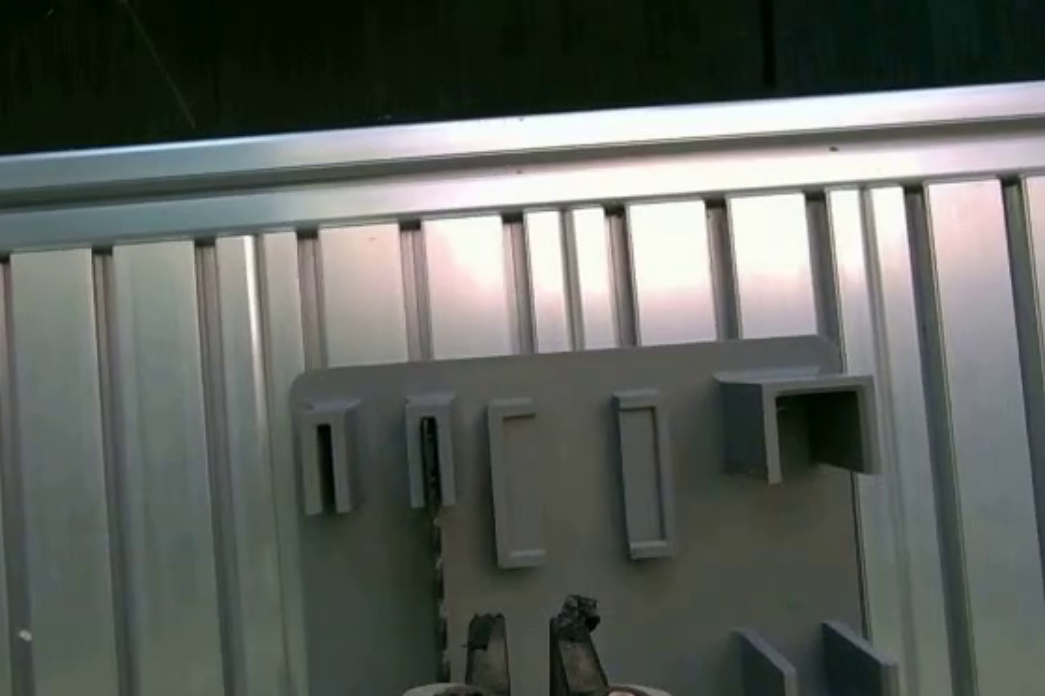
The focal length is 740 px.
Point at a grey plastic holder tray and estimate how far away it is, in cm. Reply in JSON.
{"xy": [670, 483], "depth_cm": 26.5}
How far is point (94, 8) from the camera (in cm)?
110.9
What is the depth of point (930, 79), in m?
1.145
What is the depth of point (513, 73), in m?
1.118
